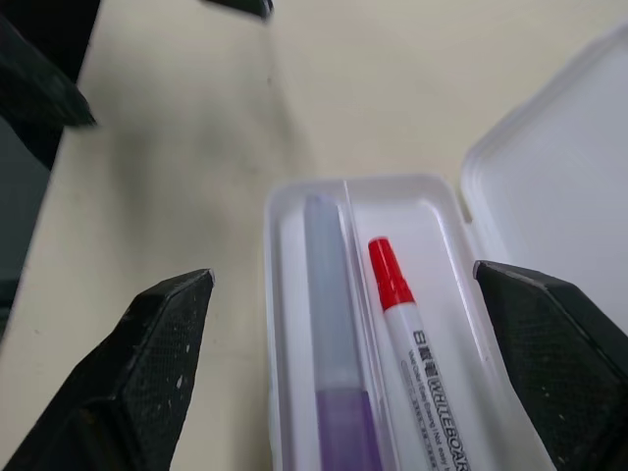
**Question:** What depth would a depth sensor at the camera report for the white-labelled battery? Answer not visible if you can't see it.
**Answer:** not visible

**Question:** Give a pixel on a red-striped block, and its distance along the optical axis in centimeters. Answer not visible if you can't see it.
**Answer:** not visible

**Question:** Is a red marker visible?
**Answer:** Yes

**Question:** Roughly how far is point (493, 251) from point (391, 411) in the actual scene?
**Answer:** 8.3 cm

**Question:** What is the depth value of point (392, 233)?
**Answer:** 19.6 cm

